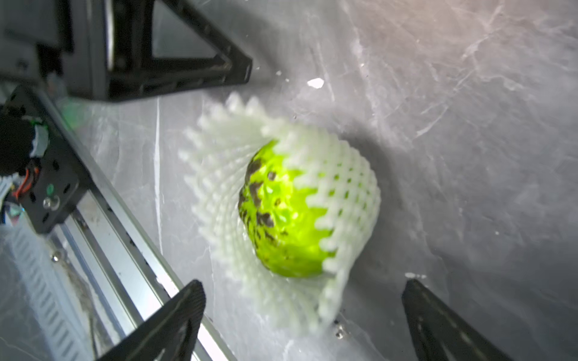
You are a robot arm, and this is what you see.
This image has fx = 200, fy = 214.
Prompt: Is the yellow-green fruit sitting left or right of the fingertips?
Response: left

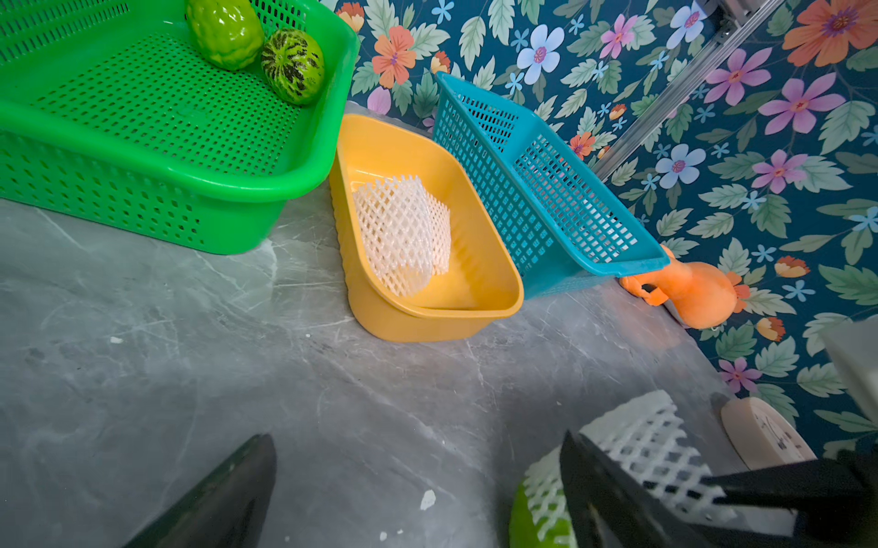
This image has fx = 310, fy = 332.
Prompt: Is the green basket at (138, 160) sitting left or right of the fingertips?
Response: left

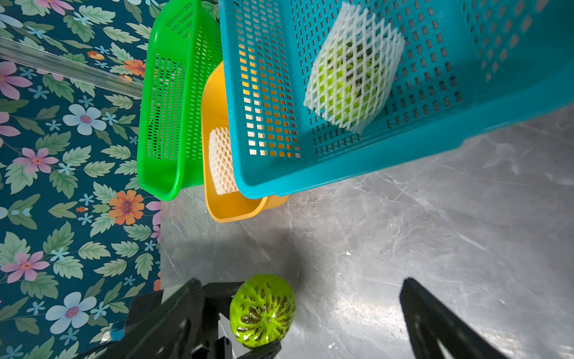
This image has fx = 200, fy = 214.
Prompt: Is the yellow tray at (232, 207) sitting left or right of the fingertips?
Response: left

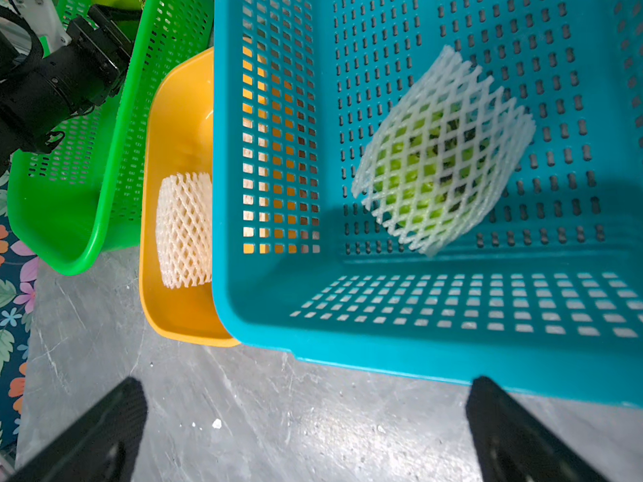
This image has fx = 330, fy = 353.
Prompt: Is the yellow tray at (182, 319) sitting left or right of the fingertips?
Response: left

